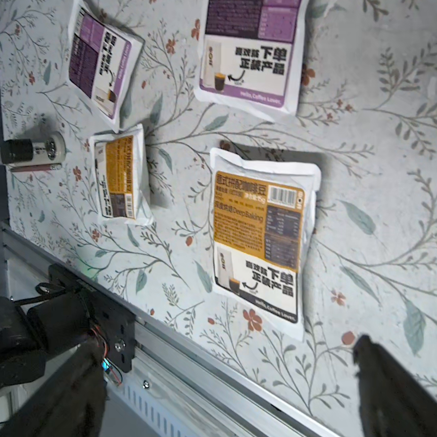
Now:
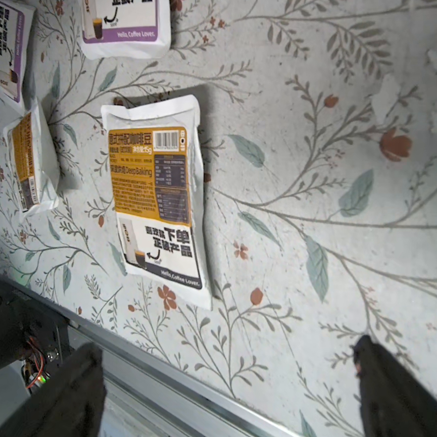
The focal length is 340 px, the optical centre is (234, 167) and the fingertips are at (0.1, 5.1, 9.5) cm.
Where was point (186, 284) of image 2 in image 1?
[280, 316]
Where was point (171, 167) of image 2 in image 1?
[284, 220]
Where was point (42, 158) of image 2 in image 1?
[140, 178]
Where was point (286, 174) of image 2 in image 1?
[395, 246]
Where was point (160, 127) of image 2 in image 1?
[278, 183]
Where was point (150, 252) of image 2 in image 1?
[246, 282]
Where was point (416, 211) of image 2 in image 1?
out of view
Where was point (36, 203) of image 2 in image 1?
[130, 217]
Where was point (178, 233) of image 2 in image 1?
[282, 275]
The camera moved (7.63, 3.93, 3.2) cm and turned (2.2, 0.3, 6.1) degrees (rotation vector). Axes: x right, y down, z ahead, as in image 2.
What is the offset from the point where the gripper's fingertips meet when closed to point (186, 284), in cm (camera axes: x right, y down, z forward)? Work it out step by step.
Same point in image 1: (280, 316)
Lens distortion: small
Corrected for the turn = (280, 316) rotated by (-2.2, -0.3, -6.1) degrees = (296, 326)
Disparity in x = 296 − 186 = 110 px
Pixels from centre = 296 − 234 = 62 px
Depth = (focal length × move right − pixels from centre × move ahead) / disparity = (340 × 7.63 − 62 × 3.2) / 110 = (2594.2 − 198.4) / 110 = 2395.8 / 110 = 21.8 cm
Right of the camera ≈ -3.1 cm
Down from the camera ≈ 7.0 cm
Offset = (right, down, depth) − fingertips = (-3.1, 7.0, 21.8) − (0.1, 5.1, 9.5) = (-3.2, 1.9, 12.3) cm
Between the fingers? no
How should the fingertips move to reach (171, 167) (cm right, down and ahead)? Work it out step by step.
Same point in image 1: (284, 220)
Lens distortion: small
Corrected for the turn = (284, 220) rotated by (-2.2, -0.3, -6.1) degrees = (289, 228)
Disparity in x = 289 − 171 = 118 px
Pixels from centre = 289 − 234 = 55 px
Depth = (focal length × move right − pixels from centre × move ahead) / disparity = (340 × 7.63 − 55 × 3.2) / 118 = (2594.2 − 176) / 118 = 2418.2 / 118 = 20.5 cm
Right of the camera = (x − centre x) × depth / focal length = (171 − 234) × 20.5 / 340 = -3.8 cm
Down from the camera = (y − centre y) × depth / focal length = (167 − 167) × 20.5 / 340 = 0.0 cm
Offset = (right, down, depth) − fingertips = (-3.8, 0.0, 20.5) − (0.1, 5.1, 9.5) = (-3.9, -5.1, 11.0) cm
Between the fingers? no
